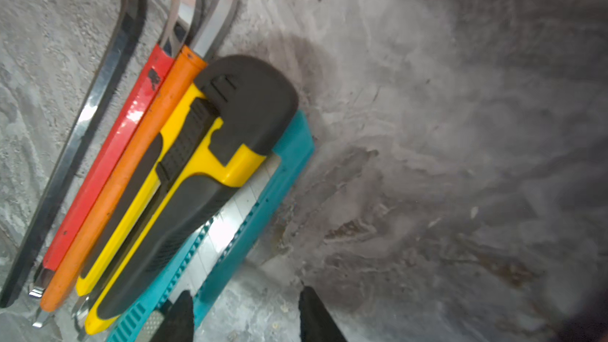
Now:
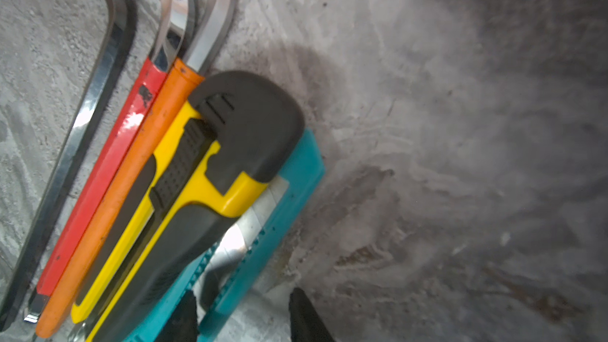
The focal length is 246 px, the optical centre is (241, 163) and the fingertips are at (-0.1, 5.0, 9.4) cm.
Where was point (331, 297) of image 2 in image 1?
[320, 268]
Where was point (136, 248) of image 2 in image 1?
[141, 220]
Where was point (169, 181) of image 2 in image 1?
[175, 155]
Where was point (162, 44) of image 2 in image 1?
[171, 32]
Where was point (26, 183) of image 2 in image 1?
[34, 163]
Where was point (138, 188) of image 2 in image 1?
[145, 165]
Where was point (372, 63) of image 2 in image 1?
[360, 53]
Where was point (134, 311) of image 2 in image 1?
[138, 278]
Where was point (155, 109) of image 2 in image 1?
[162, 91]
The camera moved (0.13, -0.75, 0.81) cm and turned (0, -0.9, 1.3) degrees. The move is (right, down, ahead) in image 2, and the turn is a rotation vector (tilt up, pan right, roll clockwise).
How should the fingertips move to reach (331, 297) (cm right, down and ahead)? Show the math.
Same point in image 1: (320, 268)
Lens distortion: small
Corrected for the turn = (320, 268) rotated by (0, 0.9, -1.3) degrees = (327, 267)
Disparity in y = 267 - 297 = -30 px
Pixels from centre = 267 - 163 = 104 px
Depth = (focal length * move down - pixels from centre * move ahead) / disparity = (246 * (-0.75) - 104 * 0.81) / (-30) = (-184.5 - 84.24) / (-30) = -268.74 / (-30) = 9.0 cm
Right of the camera: about 3.3 cm
Down from the camera: about 4.6 cm
Offset = (right, down, depth) - fingertips = (3.3, 4.6, 9.0) - (-0.1, 5.0, 9.4) = (3.4, -0.4, -0.4) cm
Between the fingers? maybe
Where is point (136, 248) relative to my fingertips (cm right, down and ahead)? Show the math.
Same point in image 1: (141, 220)
Lens distortion: small
Corrected for the turn = (141, 220) rotated by (0, 0.9, -1.3) degrees = (147, 222)
Disparity in y = 222 - 248 = -26 px
Pixels from centre = 222 - 163 = 59 px
Depth = (focal length * move down - pixels from centre * move ahead) / disparity = (246 * (-0.75) - 59 * 0.81) / (-26) = (-184.5 - 47.79) / (-26) = -232.29 / (-26) = 8.9 cm
Right of the camera: about -3.8 cm
Down from the camera: about 2.9 cm
Offset = (right, down, depth) - fingertips = (-3.8, 2.9, 8.9) - (-0.1, 5.0, 9.4) = (-3.7, -2.1, -0.5) cm
Between the fingers? no
